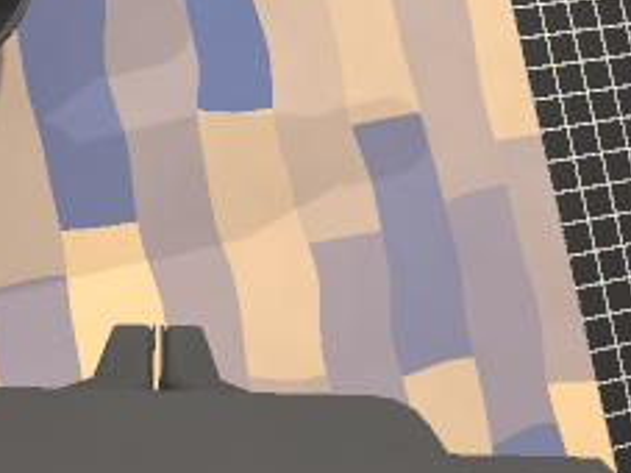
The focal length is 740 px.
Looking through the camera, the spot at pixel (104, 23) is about 320 millimeters away.
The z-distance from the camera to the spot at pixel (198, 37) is 336 millimeters.
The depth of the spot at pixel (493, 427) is 360 millimeters.
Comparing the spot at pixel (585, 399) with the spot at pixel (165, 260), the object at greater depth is the spot at pixel (585, 399).
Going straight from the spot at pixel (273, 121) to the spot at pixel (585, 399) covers 198 millimeters.
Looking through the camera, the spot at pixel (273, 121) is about 343 millimeters away.
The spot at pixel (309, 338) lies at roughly 334 millimeters from the camera.
